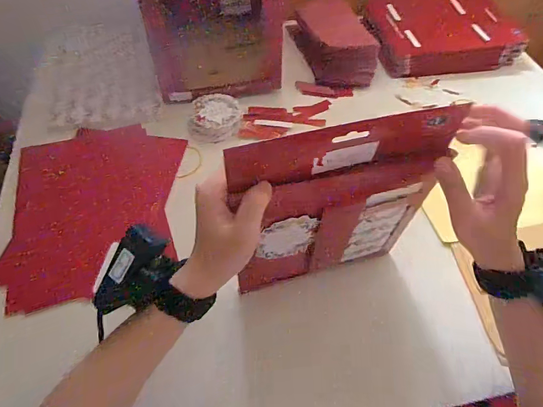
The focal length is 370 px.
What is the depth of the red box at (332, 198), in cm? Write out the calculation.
Endpoints: (223, 158), (471, 104)
Physical size: about 24.5 cm
Size in the image = sqrt((471 - 223)^2 + (158 - 104)^2) = 254 px
Distance = focal length * physical size / size in the image = 370 * 24.5 / 254 = 35.7 cm
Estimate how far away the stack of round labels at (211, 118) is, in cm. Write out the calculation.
Endpoints: (189, 118), (241, 118)
Physical size: about 8.3 cm
Size in the image = 241 - 189 = 52 px
Distance = focal length * physical size / size in the image = 370 * 8.3 / 52 = 59.1 cm
